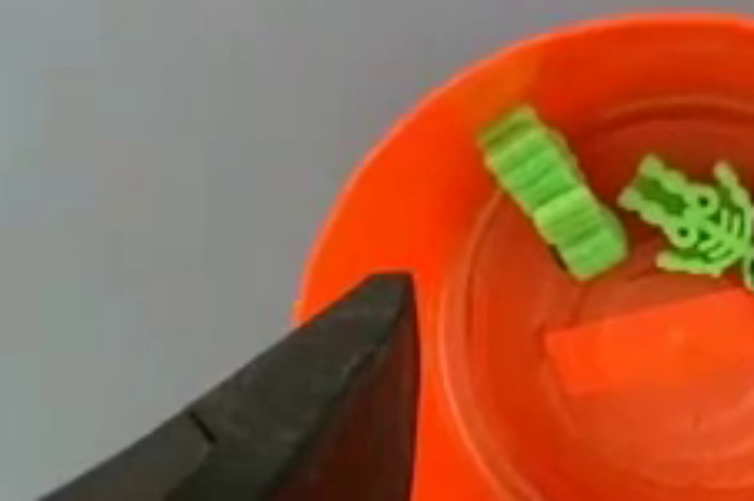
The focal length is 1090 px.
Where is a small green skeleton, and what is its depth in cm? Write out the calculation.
Position in the image: (705, 215)
Endpoints: (634, 212), (753, 223)
Size in pixels = √((753 - 634)² + (223 - 212)²) = 120 px
Physical size ≈ 2.0 cm
Distance = focal length × physical size / size in pixels = 1090 × 2.0 / 120 = 18.2 cm
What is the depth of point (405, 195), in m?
0.172
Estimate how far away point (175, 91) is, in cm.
21.5
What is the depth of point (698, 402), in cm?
19.8
